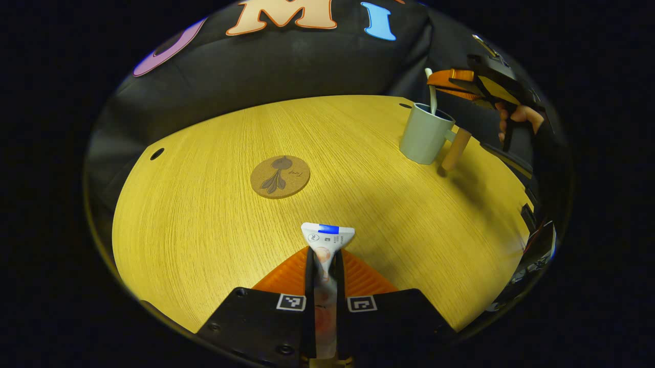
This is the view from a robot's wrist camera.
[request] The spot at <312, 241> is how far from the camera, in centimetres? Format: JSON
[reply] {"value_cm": 13.2}
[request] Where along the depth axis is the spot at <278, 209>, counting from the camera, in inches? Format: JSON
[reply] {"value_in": 7.1}
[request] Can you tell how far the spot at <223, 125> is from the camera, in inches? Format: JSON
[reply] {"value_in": 13.1}
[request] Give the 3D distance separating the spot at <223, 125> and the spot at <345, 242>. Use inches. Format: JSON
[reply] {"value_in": 16.5}
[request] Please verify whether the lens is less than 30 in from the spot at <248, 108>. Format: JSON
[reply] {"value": true}
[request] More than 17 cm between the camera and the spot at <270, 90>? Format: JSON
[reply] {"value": true}
